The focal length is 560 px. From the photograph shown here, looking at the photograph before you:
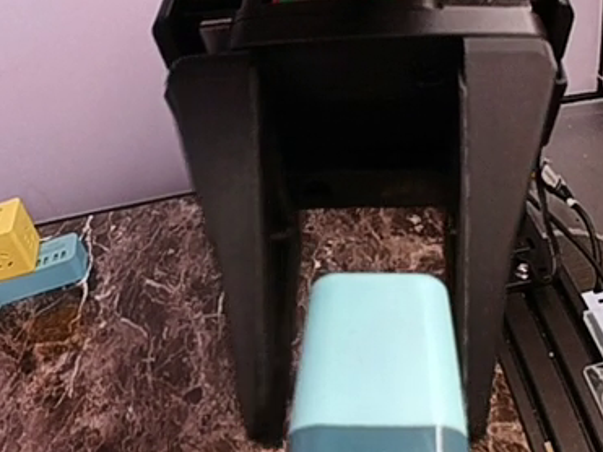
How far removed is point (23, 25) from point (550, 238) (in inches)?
25.06

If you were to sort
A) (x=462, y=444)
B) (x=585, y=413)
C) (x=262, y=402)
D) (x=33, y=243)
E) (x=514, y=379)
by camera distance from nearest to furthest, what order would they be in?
(x=462, y=444) → (x=262, y=402) → (x=585, y=413) → (x=514, y=379) → (x=33, y=243)

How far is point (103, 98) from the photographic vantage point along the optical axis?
66.5 centimetres

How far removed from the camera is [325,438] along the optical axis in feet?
0.245

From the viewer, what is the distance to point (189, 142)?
0.112 meters

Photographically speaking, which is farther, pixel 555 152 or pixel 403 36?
pixel 555 152

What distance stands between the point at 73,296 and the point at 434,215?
1.261 ft

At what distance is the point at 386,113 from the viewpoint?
0.133 metres

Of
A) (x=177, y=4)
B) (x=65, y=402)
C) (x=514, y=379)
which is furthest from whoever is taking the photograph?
(x=65, y=402)

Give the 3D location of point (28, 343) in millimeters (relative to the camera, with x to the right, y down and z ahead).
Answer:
(-277, 119, 511)

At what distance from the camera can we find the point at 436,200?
157 mm

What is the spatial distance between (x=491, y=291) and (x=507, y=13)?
0.202 feet

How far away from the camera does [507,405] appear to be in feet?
1.207

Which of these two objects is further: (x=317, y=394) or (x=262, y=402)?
(x=262, y=402)

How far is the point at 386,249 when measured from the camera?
0.525 meters

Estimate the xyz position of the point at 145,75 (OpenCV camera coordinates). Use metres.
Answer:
(-0.192, -0.182, 0.649)

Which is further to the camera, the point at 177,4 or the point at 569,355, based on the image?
the point at 569,355

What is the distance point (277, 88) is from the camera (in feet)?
0.417

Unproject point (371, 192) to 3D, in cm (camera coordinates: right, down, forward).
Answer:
(2.0, -0.9, 15.6)

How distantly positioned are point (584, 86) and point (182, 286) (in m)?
0.577

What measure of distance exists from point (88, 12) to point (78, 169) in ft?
0.736

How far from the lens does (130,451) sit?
39.7 centimetres

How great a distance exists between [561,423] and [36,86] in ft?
2.241
